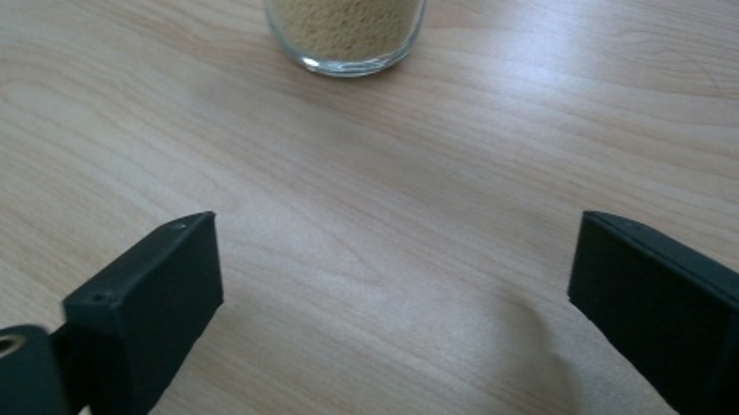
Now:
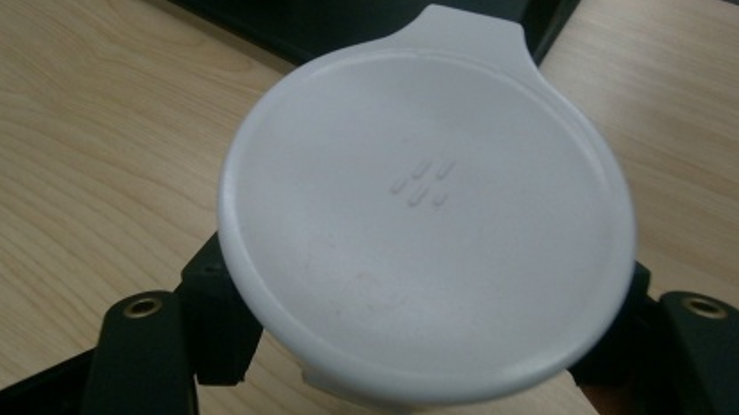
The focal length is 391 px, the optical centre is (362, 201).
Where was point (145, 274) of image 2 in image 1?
out of view
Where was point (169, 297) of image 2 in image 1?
on the gripper
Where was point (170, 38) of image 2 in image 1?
out of view
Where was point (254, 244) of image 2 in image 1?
out of view
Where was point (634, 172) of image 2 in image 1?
out of view
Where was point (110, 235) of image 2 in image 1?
out of view
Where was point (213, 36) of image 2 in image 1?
out of view
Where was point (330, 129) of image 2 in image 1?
out of view
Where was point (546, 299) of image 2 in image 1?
out of view
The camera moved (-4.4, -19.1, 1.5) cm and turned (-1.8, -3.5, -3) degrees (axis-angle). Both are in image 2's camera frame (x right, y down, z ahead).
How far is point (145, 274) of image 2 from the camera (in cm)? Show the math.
Same point in image 1: out of view, so can't triangulate
Estimated depth ≈ 18.5 cm
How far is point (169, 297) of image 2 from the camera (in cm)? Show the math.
Same point in image 1: it moves with the camera, so can't triangulate
Estimated depth ≈ 6.7 cm
